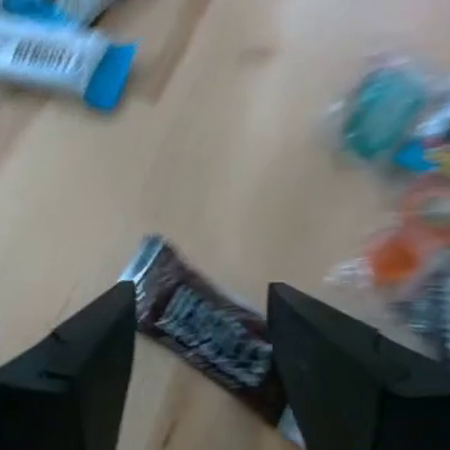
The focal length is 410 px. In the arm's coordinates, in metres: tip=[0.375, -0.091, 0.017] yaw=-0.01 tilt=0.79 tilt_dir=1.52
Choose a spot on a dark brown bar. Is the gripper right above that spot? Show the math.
Dark brown bar: pixel (206, 336)
Where the gripper would land: (195, 316)
Offset right in the picture ≈ 0.004 m
Offset up in the picture ≈ -0.006 m
Picture right, in the arm's axes = (cos(yaw), sin(yaw)) = (cos(-0.01), sin(-0.01)) = (1.000, -0.010)
Picture up, in the arm's axes = (-sin(yaw), cos(yaw)) = (0.010, 1.000)
Move = offset right * picture right + offset up * picture up = 0.004 * (1.000, -0.010) + (-0.006) * (0.010, 1.000) = (0.004, -0.006) m
Goal = tip + move = (0.375, -0.091) + (0.004, -0.006) = (0.379, -0.097) m
Distance to move = sqrt(0.004^2 + (-0.006)^2) = 0.007 m
Lined up (within 0.02 m)? 0.007 < 0.02, so yes
